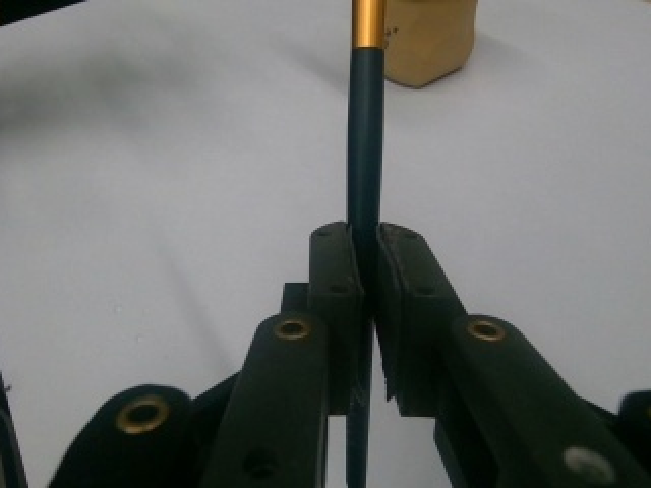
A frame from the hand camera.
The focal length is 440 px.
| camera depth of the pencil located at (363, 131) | 8.5 cm |
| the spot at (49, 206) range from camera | 26.0 cm |
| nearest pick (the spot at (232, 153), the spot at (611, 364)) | The spot at (611, 364) |
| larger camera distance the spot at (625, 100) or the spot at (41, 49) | The spot at (41, 49) |
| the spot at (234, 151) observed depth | 27.6 cm |
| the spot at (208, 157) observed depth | 27.5 cm |
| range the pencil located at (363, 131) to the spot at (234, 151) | 20.5 cm |
